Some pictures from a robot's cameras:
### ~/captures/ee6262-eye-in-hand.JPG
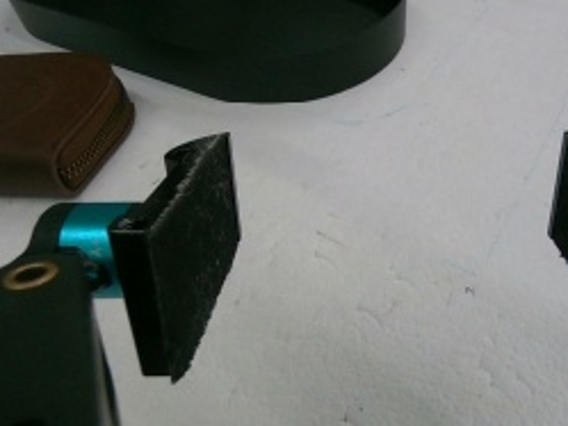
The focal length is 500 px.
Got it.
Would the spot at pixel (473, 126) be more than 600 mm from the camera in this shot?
No
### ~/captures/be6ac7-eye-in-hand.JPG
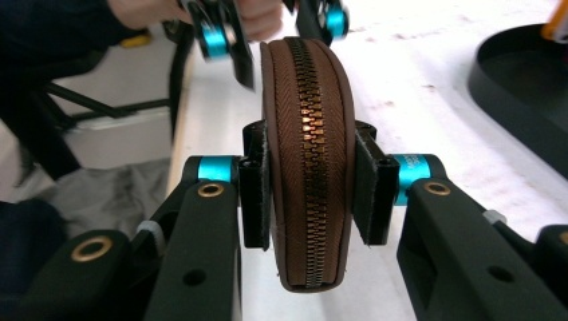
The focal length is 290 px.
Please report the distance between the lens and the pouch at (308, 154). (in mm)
About 91 mm
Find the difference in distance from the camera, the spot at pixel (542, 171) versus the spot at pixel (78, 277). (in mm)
About 158 mm
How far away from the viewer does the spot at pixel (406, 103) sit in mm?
About 281 mm
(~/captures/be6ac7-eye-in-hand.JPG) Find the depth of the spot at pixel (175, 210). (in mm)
About 79 mm
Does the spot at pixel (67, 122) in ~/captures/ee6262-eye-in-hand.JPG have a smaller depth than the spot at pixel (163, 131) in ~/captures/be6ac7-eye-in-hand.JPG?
Yes
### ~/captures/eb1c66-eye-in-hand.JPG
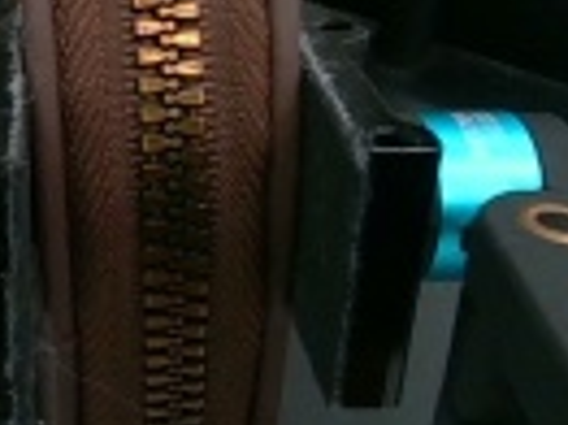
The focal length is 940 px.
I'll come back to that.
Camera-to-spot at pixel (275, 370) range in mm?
About 104 mm
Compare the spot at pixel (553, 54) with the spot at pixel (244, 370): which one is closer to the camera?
The spot at pixel (244, 370)
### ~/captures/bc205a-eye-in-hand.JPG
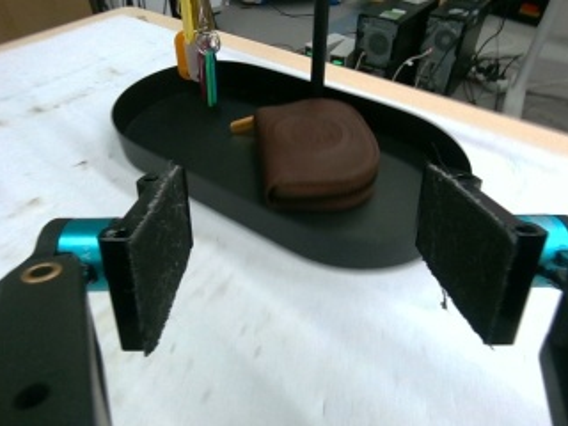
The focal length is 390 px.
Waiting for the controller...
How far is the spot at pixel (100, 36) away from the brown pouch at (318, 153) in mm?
About 427 mm
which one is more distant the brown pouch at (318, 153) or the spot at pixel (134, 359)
The brown pouch at (318, 153)
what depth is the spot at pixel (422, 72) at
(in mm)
About 1588 mm
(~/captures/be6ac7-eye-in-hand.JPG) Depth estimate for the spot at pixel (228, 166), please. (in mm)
About 90 mm
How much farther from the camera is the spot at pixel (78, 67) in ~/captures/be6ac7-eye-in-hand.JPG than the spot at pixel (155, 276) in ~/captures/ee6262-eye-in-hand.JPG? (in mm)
255 mm
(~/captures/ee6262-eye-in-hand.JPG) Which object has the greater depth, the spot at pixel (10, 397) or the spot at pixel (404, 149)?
The spot at pixel (404, 149)
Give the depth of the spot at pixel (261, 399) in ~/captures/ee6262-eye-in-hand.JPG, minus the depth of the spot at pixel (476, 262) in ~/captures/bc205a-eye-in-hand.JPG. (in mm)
74 mm
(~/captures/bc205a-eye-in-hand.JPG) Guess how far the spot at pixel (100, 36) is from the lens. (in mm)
About 520 mm
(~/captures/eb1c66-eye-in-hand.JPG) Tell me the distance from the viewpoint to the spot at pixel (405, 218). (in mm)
About 87 mm
